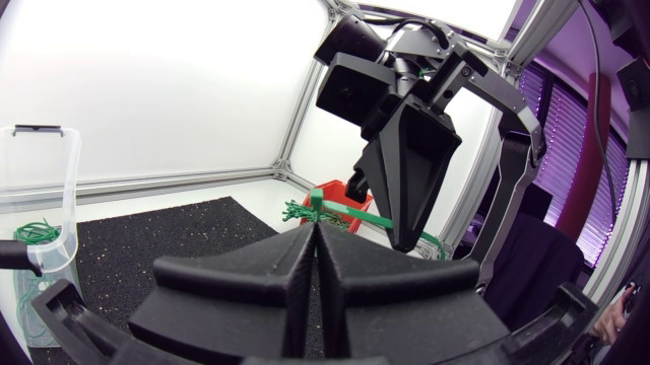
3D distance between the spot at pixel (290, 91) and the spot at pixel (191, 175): 48.7 centimetres
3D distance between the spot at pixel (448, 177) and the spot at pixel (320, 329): 63.5 centimetres
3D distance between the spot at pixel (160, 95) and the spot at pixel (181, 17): 19.4 centimetres
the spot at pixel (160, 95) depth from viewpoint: 44.2 centimetres
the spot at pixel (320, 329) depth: 30.0 centimetres
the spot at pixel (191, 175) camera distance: 59.4 centimetres
